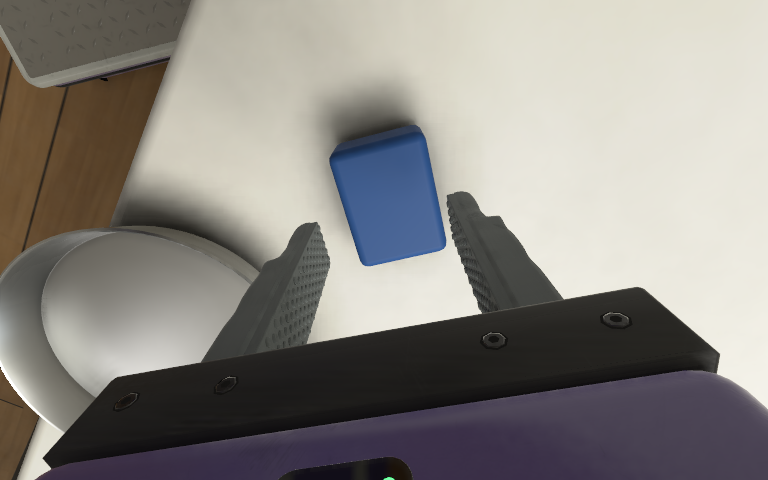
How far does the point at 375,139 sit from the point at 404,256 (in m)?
0.077

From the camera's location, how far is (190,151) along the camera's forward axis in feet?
0.861

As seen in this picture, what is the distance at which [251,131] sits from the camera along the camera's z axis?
10.11 inches

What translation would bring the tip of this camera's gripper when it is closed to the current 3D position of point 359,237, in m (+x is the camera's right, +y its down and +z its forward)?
(-0.017, 0.003, 0.059)

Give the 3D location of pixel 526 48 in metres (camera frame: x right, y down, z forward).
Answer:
(0.088, -0.119, 0.235)

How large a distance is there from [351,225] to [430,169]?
0.061 metres

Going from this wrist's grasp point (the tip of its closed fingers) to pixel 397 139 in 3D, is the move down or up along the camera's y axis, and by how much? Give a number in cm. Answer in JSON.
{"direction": "up", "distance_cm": 5.4}

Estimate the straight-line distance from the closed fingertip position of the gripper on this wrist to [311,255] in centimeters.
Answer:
4.1

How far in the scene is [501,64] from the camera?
239mm

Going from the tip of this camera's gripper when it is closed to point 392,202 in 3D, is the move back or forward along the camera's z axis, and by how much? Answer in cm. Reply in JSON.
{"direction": "forward", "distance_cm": 4.9}

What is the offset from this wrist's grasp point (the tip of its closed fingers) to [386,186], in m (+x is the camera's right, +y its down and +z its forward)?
(0.000, -0.028, 0.045)

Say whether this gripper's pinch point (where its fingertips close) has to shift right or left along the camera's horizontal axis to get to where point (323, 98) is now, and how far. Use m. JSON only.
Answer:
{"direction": "left", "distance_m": 0.041}

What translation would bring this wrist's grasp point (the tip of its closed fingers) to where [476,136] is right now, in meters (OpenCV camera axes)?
(0.062, -0.066, 0.072)

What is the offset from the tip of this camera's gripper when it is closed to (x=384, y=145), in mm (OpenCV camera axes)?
(-1, -51, 36)

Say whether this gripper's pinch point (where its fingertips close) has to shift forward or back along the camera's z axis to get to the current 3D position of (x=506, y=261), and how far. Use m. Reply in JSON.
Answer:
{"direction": "back", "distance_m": 0.075}

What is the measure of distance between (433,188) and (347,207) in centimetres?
5.5

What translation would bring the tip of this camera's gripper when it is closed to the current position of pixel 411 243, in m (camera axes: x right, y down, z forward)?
(0.017, 0.007, 0.060)

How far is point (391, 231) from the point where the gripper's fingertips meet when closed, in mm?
57

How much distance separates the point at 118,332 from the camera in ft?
1.051

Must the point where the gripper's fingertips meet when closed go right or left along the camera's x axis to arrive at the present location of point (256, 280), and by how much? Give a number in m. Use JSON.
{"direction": "left", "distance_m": 0.047}
